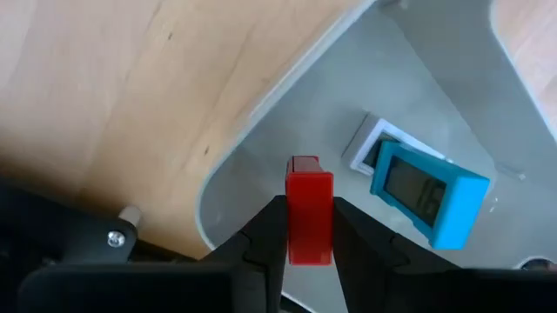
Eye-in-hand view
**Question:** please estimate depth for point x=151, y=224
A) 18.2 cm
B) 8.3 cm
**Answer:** A

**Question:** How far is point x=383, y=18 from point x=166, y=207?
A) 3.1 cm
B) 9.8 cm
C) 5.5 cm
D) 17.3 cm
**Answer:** D

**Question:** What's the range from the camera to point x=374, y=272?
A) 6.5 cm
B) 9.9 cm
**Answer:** A

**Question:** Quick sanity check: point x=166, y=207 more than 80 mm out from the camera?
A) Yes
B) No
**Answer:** A

